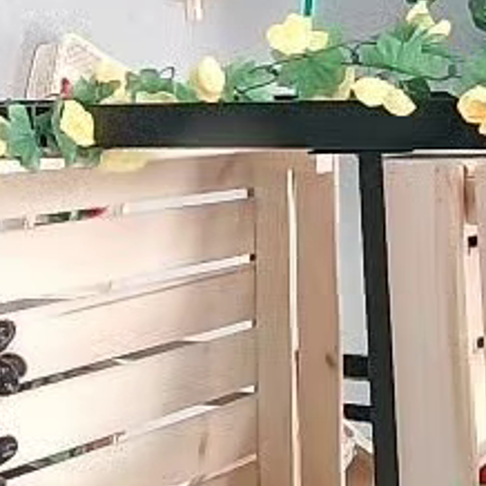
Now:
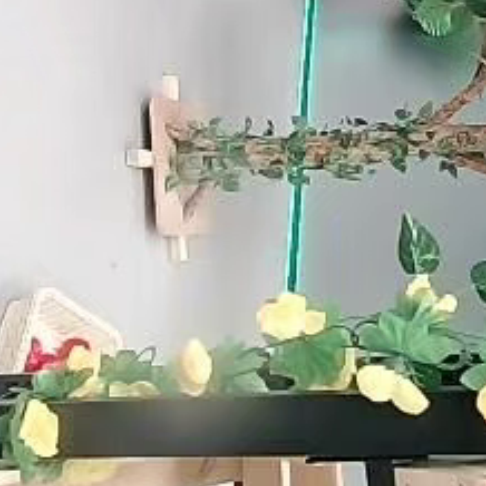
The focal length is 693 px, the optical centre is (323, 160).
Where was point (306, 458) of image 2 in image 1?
[307, 152]
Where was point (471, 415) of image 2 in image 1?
[452, 117]
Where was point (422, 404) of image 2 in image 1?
[410, 108]
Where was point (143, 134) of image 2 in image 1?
out of view
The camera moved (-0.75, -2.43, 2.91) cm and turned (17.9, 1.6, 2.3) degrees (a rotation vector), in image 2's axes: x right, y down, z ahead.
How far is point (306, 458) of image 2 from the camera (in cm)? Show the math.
Same point in image 1: (307, 152)
Lens distortion: small
With the camera's turn undone = (307, 152) rotated by (-17.9, -1.6, -2.3) degrees = (290, 376)
Shift in y = 376 - 458 = -82 px
Pixels from centre = 376 - 160 = 216 px
Depth = (focal length × move down - pixels from centre × move ahead) / shift = (693 × (-2.43) - 216 × 2.91) / (-82) = (-1683.99 - 628.56) / (-82) = -2312.55 / (-82) = 28.2 cm
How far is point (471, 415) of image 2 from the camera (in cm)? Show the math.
Same point in image 1: (452, 117)
Lens distortion: small
With the camera's turn undone = (452, 117) rotated by (-17.9, -1.6, -2.3) degrees = (438, 332)
Shift in y = 332 - 415 = -83 px
Pixels from centre = 332 - 160 = 172 px
Depth = (focal length × move down - pixels from centre × move ahead) / shift = (693 × (-2.43) - 172 × 2.91) / (-83) = (-1683.99 - 500.52) / (-83) = -2184.51 / (-83) = 26.3 cm
